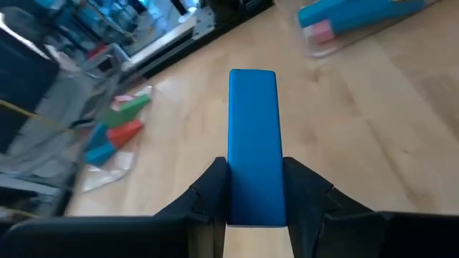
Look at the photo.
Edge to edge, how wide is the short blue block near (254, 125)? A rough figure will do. 2 cm
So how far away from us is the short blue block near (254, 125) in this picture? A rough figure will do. 11 cm
